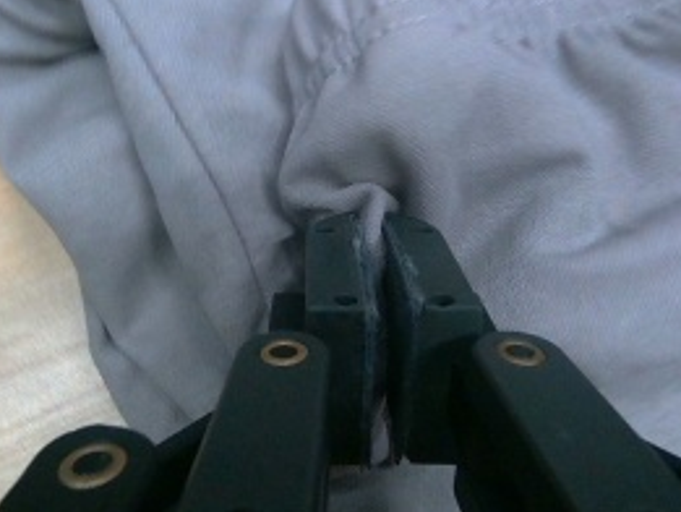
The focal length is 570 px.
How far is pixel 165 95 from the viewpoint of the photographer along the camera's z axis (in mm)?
110

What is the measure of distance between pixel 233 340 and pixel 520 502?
5.1 centimetres

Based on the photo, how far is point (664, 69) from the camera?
129mm

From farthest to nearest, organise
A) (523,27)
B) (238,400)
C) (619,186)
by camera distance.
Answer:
(523,27) > (619,186) > (238,400)

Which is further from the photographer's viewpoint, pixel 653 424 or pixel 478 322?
pixel 653 424

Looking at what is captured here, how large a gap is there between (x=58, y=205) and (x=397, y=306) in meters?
0.06

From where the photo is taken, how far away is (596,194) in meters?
0.11

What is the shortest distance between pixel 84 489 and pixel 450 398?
0.05 metres

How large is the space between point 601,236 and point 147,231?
0.08 m

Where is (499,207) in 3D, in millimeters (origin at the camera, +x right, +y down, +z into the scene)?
(29, -9, 106)

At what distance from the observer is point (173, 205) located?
10.0 cm

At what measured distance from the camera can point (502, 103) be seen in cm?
11.4

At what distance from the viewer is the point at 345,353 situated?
77 millimetres

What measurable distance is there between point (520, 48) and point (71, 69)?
0.324 ft

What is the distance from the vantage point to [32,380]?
4.39 inches

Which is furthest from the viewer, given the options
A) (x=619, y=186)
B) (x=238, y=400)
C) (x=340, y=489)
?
(x=619, y=186)

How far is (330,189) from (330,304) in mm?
36

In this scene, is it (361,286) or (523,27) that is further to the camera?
(523,27)

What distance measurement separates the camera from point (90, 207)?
3.91 inches

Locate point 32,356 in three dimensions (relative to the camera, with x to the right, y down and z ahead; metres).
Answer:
(-0.063, 0.021, 0.113)

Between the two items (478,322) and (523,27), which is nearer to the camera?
(478,322)

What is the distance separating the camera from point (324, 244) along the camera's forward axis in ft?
0.30

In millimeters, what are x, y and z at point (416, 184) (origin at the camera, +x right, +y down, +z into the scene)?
(14, -13, 107)
